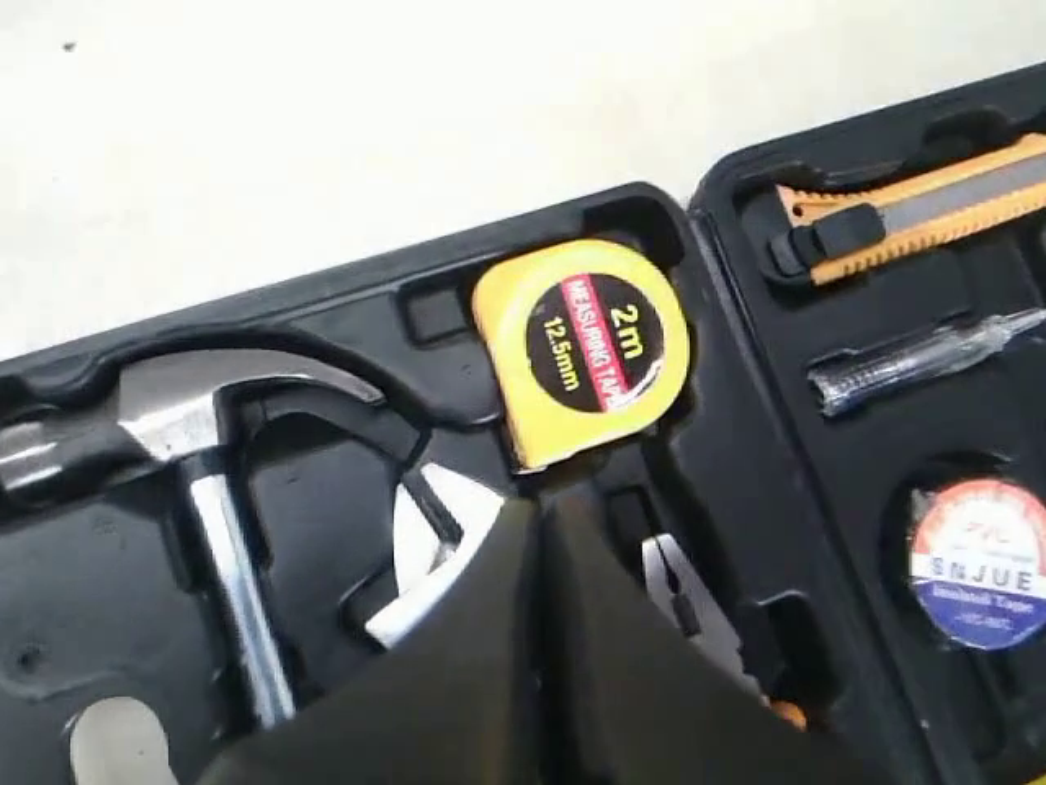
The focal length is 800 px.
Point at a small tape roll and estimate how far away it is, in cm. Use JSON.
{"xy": [979, 565], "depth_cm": 24.5}
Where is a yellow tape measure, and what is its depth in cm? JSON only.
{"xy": [581, 344], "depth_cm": 23.2}
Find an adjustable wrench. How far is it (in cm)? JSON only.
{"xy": [412, 555], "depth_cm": 22.0}
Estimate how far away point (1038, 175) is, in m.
0.274
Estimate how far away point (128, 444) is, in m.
0.213
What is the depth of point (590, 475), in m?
0.235
